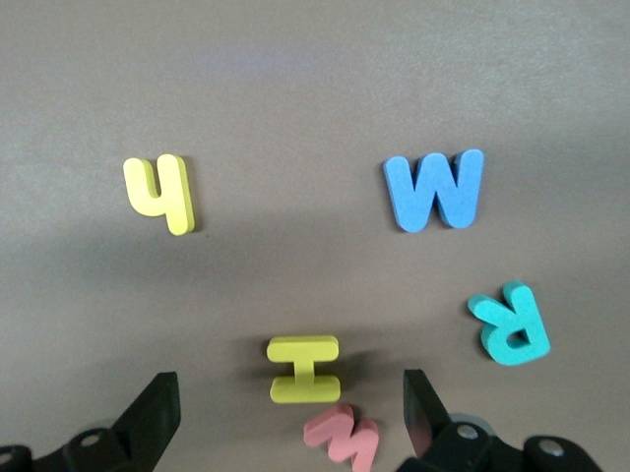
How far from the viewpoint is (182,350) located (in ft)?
0.584

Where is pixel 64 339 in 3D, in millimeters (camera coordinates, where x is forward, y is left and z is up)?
(179, 120, -48)

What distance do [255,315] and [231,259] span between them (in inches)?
1.10

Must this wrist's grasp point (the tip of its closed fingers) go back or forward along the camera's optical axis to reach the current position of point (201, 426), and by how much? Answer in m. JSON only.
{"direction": "forward", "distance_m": 0.022}

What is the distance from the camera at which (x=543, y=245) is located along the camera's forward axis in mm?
164

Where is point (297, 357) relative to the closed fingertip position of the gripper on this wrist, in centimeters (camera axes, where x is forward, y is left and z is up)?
(0.5, -0.2, 0.7)

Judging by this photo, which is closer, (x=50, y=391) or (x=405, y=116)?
(x=405, y=116)

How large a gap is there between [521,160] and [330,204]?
82mm

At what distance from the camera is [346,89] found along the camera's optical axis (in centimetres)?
15.5

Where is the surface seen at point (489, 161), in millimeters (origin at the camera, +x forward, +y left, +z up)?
(158, -72, 32)

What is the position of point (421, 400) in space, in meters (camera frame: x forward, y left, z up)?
(0.123, -0.034, -0.053)

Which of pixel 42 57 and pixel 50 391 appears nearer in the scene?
pixel 42 57

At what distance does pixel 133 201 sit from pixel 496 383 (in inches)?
7.13

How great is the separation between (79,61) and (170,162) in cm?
5.8

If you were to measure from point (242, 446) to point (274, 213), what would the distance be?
0.117 m

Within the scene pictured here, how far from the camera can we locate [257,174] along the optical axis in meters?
0.162

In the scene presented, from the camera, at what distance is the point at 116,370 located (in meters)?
0.181

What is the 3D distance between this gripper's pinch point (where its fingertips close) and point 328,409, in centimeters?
3.3

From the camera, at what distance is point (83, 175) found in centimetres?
16.5

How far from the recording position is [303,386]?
0.171 meters

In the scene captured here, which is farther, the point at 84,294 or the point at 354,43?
the point at 84,294

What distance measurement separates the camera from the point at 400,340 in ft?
0.569

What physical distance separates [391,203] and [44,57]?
0.157m

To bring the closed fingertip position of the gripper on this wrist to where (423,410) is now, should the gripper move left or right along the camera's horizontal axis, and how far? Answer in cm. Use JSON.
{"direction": "right", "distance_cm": 4.5}

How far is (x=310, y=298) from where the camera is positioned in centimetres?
17.1
